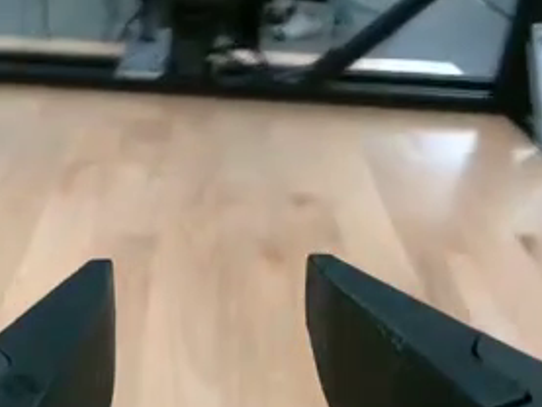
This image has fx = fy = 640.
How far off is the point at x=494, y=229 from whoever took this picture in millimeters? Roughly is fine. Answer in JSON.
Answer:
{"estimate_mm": 552}
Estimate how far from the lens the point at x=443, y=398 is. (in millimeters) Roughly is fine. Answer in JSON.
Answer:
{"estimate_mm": 71}
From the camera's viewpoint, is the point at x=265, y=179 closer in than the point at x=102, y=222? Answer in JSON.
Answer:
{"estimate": false}
